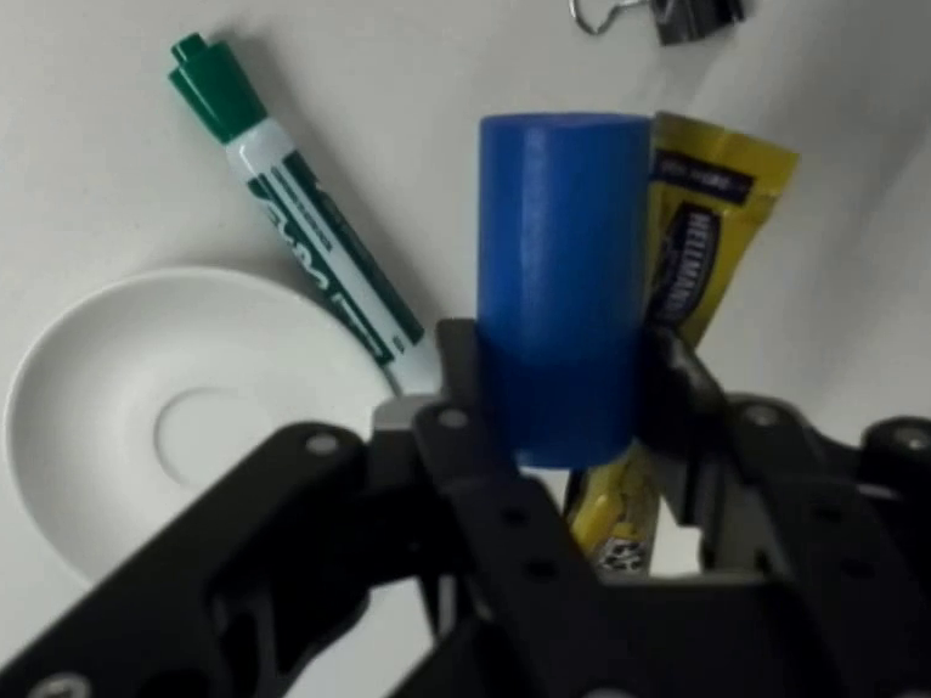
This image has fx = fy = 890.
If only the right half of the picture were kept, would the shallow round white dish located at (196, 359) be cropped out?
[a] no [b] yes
[b] yes
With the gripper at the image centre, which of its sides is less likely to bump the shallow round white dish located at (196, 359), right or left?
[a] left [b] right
[b] right
